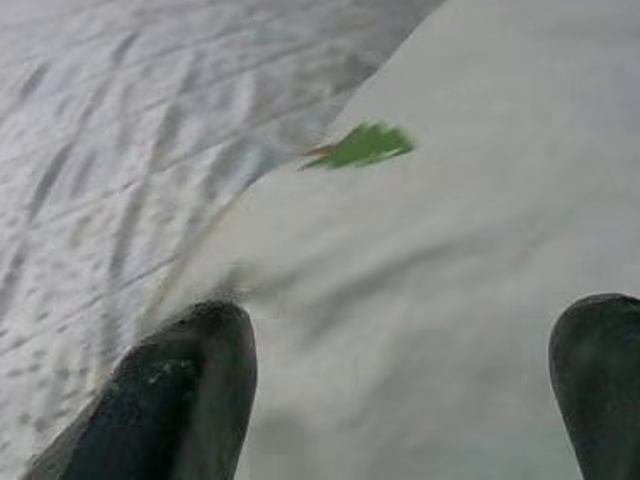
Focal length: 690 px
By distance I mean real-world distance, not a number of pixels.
From the spot at pixel <323, 150> to the spot at pixel <248, 150> it is 26 centimetres.
The spot at pixel <248, 150> is farther from the camera than the spot at pixel <576, 221> by 33 centimetres.
Seen from the camera, the spot at pixel <488, 63> lies at a depth of 33 centimetres.
The camera is separated from the spot at pixel <53, 14> by 85 centimetres.
